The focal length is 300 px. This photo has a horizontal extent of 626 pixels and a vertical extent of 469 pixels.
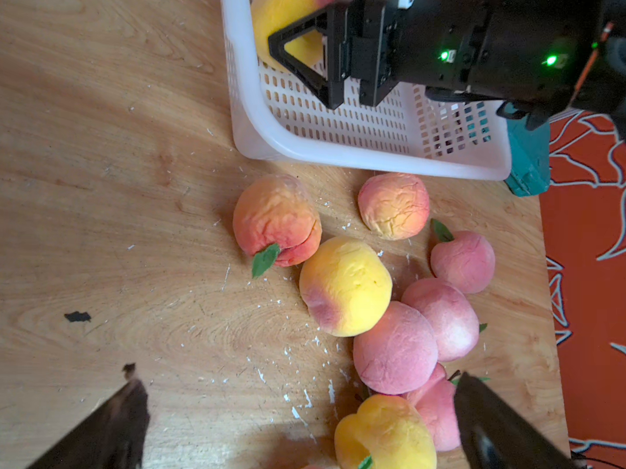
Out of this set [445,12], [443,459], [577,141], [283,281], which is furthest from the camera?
[577,141]

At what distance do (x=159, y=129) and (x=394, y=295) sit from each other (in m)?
0.300

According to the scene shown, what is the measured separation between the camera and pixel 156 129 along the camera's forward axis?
0.730 feet

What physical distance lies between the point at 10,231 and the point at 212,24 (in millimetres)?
225

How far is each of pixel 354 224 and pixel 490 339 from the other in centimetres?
31.4

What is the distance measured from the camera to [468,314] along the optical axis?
31.1cm

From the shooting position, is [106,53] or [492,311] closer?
[106,53]

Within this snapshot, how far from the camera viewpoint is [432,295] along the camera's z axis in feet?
1.048

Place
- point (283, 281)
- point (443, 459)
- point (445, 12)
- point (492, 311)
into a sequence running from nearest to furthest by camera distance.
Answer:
point (445, 12), point (283, 281), point (443, 459), point (492, 311)

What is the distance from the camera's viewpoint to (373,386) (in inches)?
10.58

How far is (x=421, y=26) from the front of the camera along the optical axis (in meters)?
0.197

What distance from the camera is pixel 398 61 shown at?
21.1 centimetres

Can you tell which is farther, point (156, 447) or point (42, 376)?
point (156, 447)

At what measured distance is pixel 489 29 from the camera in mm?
181

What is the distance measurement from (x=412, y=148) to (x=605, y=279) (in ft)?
1.900

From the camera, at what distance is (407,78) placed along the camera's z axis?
0.708 ft

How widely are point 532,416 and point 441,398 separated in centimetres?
36.5

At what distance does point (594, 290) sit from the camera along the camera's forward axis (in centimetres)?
69.1

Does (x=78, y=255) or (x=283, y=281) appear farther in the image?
(x=283, y=281)

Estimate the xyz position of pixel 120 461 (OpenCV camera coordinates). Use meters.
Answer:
(-0.055, 0.061, 0.082)

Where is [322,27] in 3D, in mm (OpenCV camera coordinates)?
(6, -139, 211)

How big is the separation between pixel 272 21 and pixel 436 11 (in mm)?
120

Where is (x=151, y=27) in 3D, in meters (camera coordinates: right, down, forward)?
(-0.133, -0.160, 0.230)
